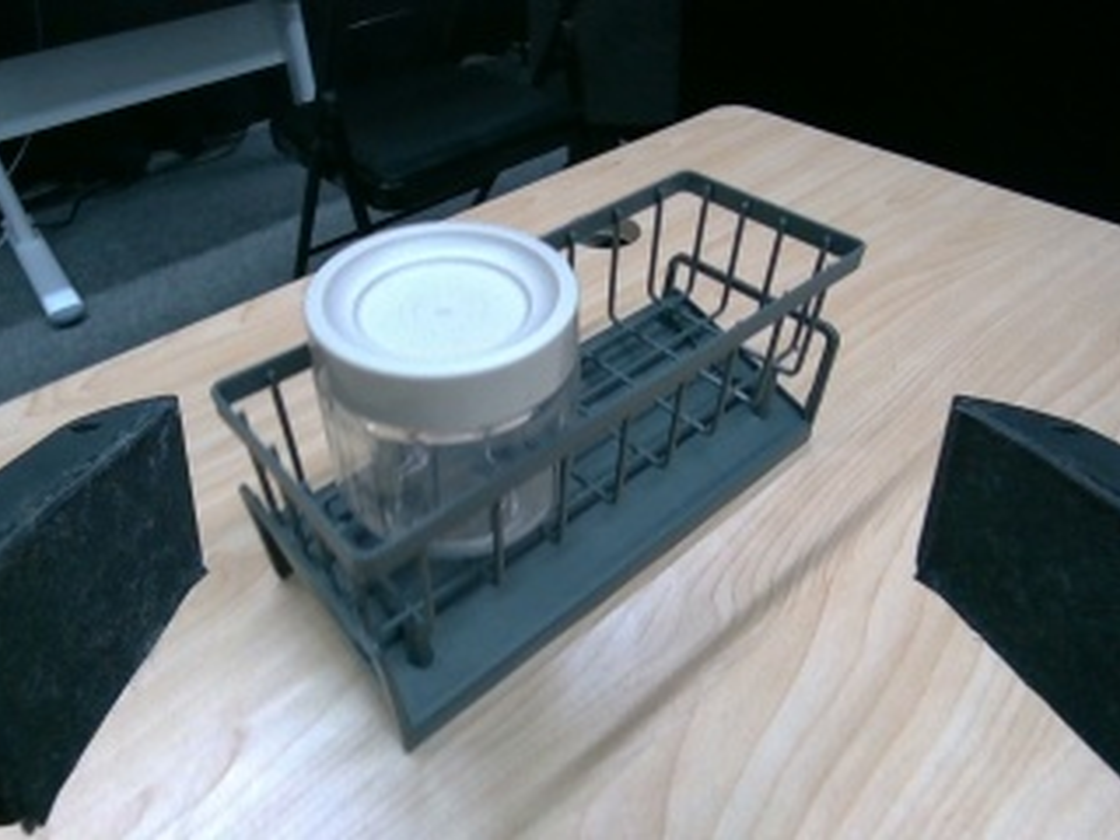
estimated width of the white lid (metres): 0.071
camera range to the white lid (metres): 0.223
